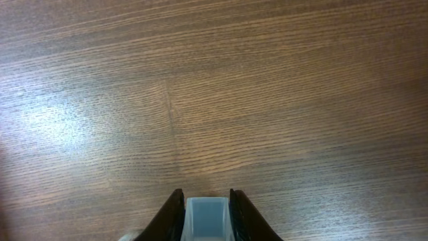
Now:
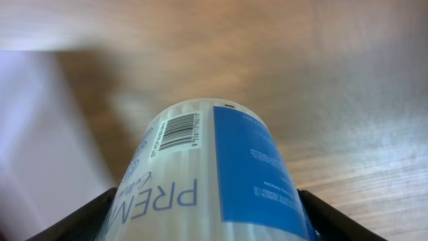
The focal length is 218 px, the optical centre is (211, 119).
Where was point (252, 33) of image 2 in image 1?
[121, 148]
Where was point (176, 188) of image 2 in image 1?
out of view
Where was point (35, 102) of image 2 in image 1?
out of view
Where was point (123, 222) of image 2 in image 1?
moved
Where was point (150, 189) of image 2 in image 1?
out of view
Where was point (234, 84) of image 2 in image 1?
[104, 190]
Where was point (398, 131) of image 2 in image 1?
out of view
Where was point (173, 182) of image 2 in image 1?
out of view
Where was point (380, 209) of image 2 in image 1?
out of view
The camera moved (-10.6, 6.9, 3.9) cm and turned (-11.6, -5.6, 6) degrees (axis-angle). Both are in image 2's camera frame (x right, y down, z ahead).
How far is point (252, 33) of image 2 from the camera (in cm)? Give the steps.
Match in image 1: (121, 148)
Lens distortion: small
Without the rotation = (121, 148) rotated by (11.6, 5.6, -6) degrees = (147, 111)
Parallax in x = 147 − 252 = -105 px
Pixels from centre = 147 − 211 = -64 px
Depth = (focal length × move right − pixels from centre × move ahead) / parallax = (218 × (-10.6) − (-64) × 3.9) / (-105) = (-2310.8 − (-249.6)) / (-105) = -2061.2 / (-105) = 19.6 cm
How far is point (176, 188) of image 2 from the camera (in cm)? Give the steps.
Match in image 1: out of view, so can't triangulate
Depth ≈ 6.5 cm
